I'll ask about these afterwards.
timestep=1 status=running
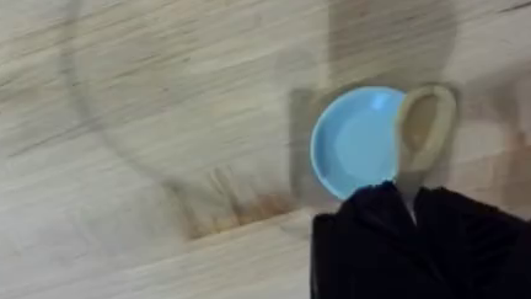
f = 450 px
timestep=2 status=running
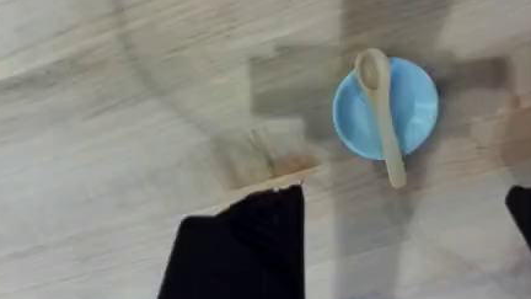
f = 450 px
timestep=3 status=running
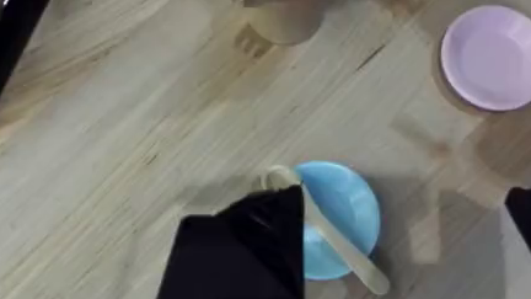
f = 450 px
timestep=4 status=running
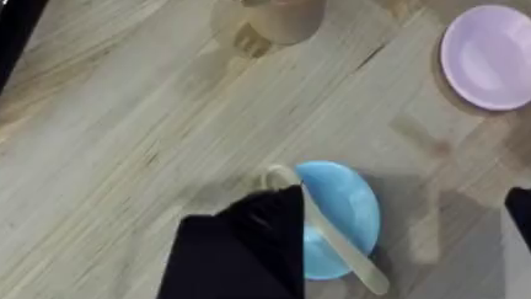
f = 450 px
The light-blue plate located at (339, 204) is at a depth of 30.2 centimetres.
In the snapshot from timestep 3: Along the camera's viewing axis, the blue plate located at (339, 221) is 30.0 centimetres out.
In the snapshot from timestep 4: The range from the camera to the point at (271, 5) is 28.0 centimetres.
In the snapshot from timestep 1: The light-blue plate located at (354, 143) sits 28.7 centimetres from the camera.
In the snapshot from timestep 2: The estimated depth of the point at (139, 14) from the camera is 33.0 centimetres.
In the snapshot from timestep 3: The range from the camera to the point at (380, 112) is 31.9 centimetres.
